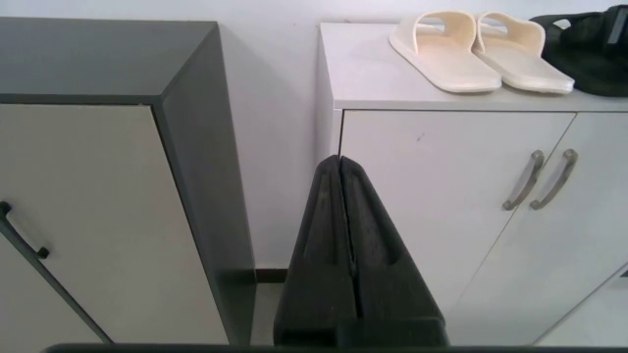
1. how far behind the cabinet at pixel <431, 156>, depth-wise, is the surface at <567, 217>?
~8.1 centimeters
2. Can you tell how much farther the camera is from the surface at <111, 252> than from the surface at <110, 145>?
~10.7 centimeters
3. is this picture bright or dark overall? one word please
bright
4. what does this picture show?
a black gripper points toward a gap between a grey-framed cabinet and a white cabinet that has cream slides and something black on top.
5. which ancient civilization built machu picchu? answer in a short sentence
the inca built machu picchu.
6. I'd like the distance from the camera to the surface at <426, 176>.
~35.5 centimeters
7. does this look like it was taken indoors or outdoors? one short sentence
it looks like it was taken indoors.
